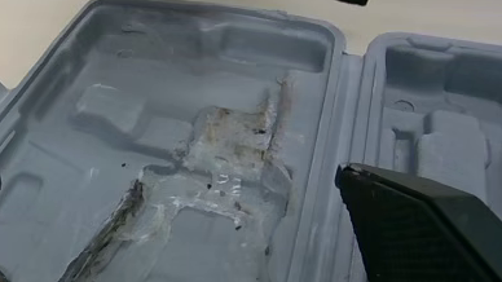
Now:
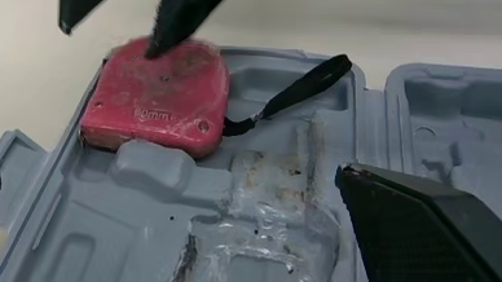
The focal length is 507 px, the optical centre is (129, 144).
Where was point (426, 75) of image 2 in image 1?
[409, 44]
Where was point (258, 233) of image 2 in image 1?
[211, 187]
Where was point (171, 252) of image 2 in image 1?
[113, 195]
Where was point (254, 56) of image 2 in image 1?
[235, 14]
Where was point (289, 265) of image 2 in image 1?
[237, 221]
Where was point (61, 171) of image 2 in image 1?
[19, 109]
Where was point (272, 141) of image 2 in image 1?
[240, 99]
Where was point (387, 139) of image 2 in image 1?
[359, 104]
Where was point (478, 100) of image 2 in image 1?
[460, 73]
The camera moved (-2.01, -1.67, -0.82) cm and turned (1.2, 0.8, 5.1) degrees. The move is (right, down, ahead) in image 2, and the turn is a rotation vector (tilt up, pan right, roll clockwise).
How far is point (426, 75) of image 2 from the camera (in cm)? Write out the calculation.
In image 1: (409, 44)
Lens distortion: too large to triangulate
Depth ≈ 21.0 cm
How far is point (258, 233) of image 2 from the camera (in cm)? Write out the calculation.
In image 1: (211, 187)
Lens distortion: small
Without the rotation = (211, 187) rotated by (-1.2, -0.8, -5.1) degrees = (208, 190)
Shift in x = 208 - 258 = -50 px
Pixels from centre = 208 - 129 = 79 px
Depth = (focal length * move right - pixels from centre * move ahead) / shift = (507 * (-2.01) - 79 * (-0.82)) / (-50) = (-1019.07 - (-64.78)) / (-50) = -954.29 / (-50) = 19.1 cm
